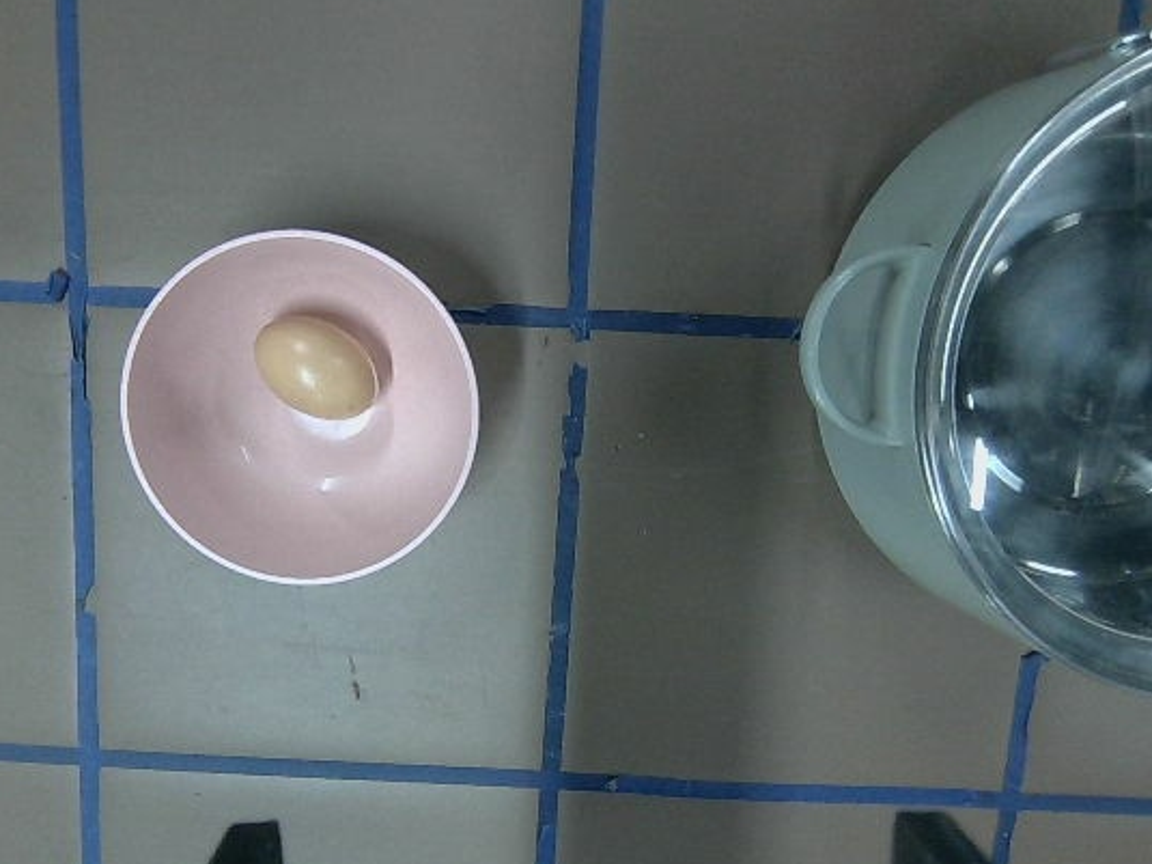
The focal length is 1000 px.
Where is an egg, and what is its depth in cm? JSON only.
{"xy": [317, 369], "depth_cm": 44.4}
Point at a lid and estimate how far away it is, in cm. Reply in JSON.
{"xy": [1054, 386], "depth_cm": 43.2}
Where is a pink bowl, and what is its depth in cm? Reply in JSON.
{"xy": [285, 494], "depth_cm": 47.7}
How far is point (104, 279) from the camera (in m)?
0.471
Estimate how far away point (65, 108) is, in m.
0.457
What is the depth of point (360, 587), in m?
0.498
